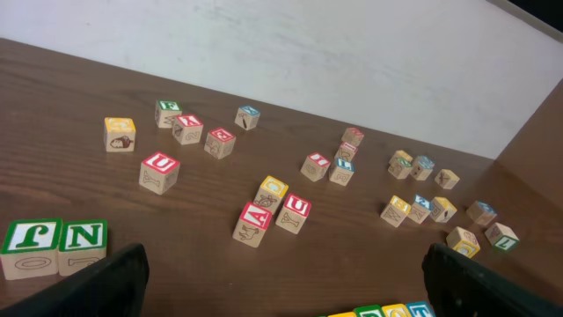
How much reach is still needed along the approach axis to get level with the pale-topped wooden cube at [159, 166] (inches)? Tell me briefly.
7.9 in along the approach axis.
How far into the scene is the drawing-faced cube at [247, 117], counting from the camera (inches)? Tell me briefly.
The drawing-faced cube at [247, 117] sits about 19.5 in away.
How far left or right should I steer the arm to line up with the pale-topped wooden cube at [159, 166] (inches)? Tell me briefly.
That's 5.2 in to the left.
Relative to where the hand is now, is the drawing-faced cube at [247, 117] left or right? Tell me briefly.
Left, no doubt.
